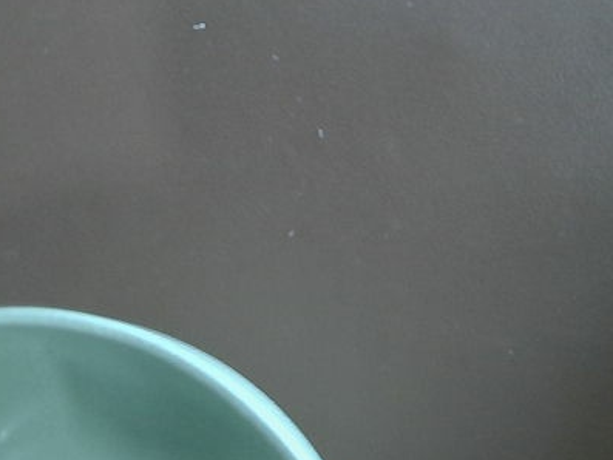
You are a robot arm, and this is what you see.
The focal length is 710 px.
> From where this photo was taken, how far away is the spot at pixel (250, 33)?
It's about 17.5 centimeters away.
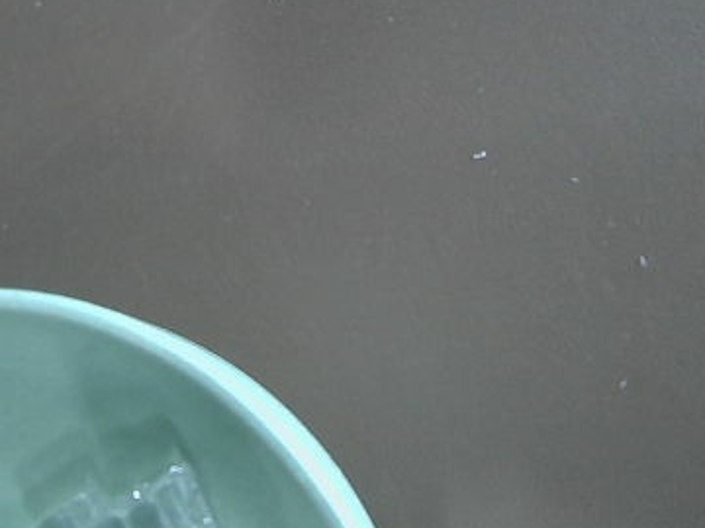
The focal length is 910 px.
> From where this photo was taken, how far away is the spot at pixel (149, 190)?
It's about 21.3 centimeters away.
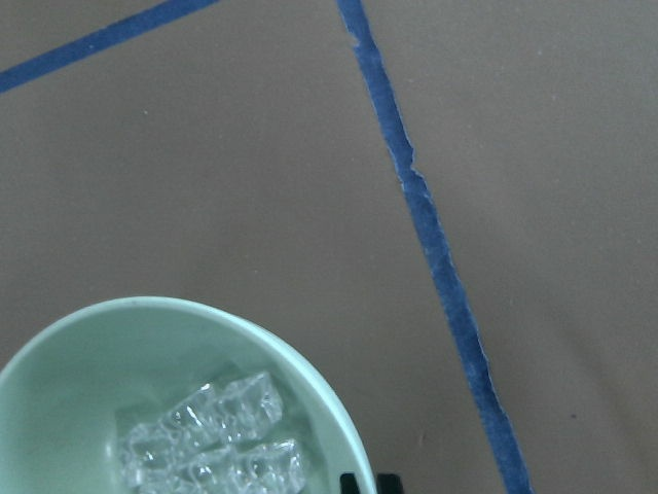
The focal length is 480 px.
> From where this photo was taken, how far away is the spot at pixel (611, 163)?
It's about 18.1 centimeters away.
